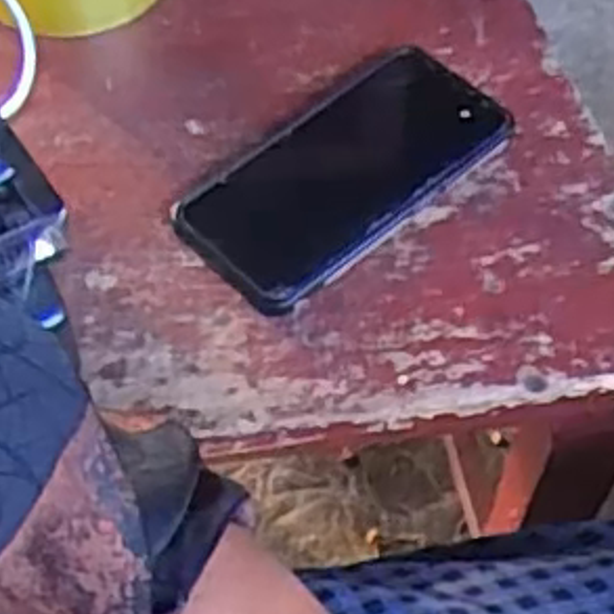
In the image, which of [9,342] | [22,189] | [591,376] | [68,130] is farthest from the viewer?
[68,130]

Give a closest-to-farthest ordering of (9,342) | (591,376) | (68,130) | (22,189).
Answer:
1. (9,342)
2. (22,189)
3. (591,376)
4. (68,130)

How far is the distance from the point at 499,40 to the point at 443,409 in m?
0.23

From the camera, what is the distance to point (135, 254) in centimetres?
54.6

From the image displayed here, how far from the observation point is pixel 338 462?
1.00 meters

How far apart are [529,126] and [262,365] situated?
0.20 m

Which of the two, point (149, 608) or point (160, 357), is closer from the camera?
point (149, 608)

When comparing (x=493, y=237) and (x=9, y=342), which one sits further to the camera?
(x=493, y=237)

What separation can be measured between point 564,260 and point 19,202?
0.25m

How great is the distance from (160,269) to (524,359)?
17.0cm

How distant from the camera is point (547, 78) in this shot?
2.014 feet

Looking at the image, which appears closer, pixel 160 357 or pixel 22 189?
pixel 22 189

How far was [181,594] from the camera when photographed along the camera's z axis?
34.5 centimetres

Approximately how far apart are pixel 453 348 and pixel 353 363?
0.04 meters

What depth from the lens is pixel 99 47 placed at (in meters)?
0.62

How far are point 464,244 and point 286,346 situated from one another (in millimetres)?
104

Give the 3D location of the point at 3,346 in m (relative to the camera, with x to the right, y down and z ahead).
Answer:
(-0.080, 0.010, 0.308)

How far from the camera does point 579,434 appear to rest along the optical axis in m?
0.57

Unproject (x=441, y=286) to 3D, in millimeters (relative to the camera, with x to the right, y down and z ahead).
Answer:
(62, -10, 540)

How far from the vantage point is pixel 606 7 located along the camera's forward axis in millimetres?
1322

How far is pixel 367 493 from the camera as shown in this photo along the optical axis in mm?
1005

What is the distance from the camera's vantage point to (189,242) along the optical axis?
1.792 feet

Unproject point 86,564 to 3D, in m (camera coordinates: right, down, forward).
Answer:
(-0.059, 0.069, 0.318)
